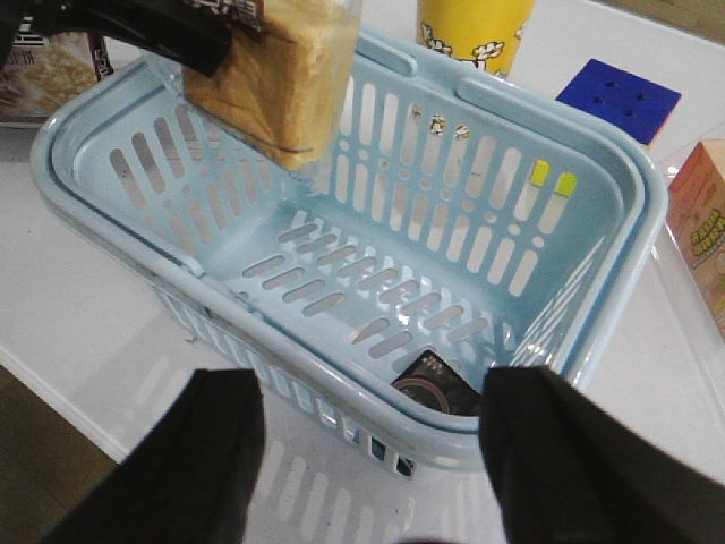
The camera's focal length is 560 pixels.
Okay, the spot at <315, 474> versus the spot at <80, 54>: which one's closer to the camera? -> the spot at <315, 474>
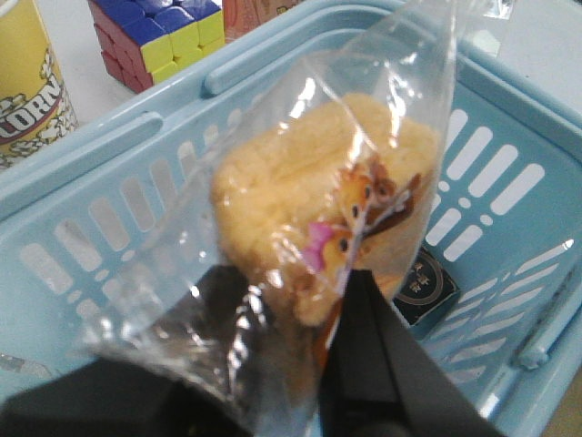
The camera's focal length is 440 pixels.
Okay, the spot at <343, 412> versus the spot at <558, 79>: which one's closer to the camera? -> the spot at <343, 412>
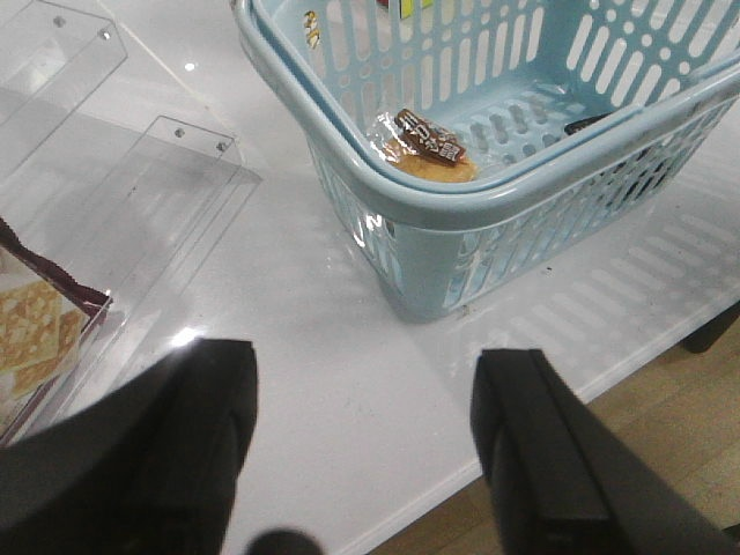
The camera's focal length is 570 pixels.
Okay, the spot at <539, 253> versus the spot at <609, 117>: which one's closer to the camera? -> the spot at <609, 117>
